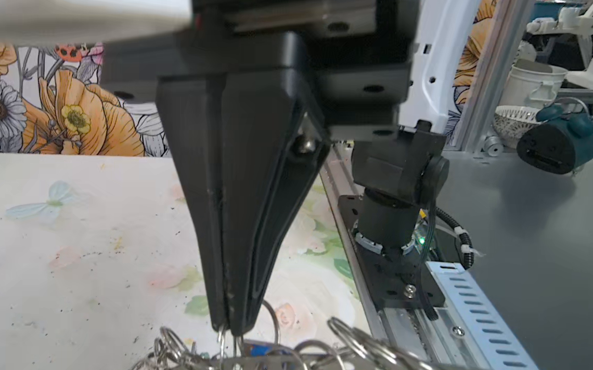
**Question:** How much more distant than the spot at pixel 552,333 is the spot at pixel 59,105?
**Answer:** 10.2 inches

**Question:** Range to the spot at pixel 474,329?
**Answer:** 14.5 inches

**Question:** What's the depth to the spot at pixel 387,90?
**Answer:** 4.8 inches

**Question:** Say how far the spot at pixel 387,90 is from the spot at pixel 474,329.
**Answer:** 12.6 inches

